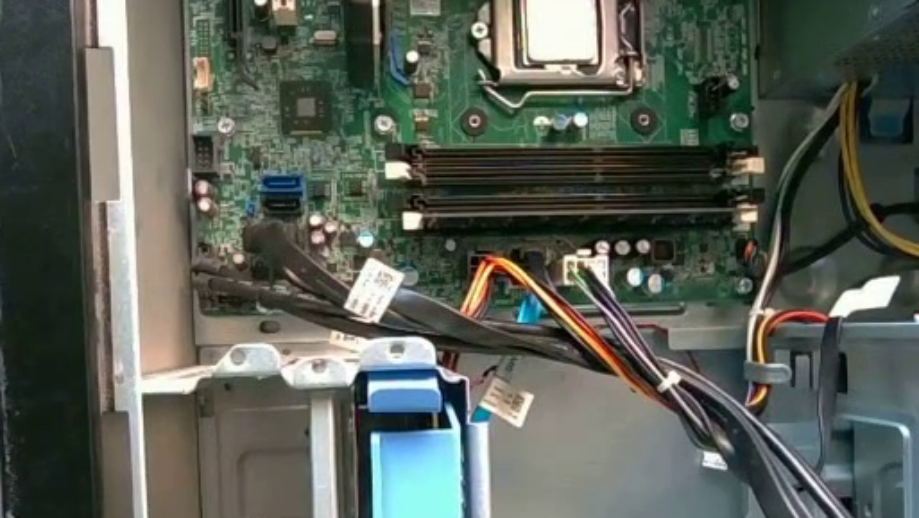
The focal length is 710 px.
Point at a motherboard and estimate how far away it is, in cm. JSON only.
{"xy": [438, 92], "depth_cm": 30.1}
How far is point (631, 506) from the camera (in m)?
0.332
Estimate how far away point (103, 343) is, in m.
0.145
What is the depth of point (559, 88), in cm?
30.3
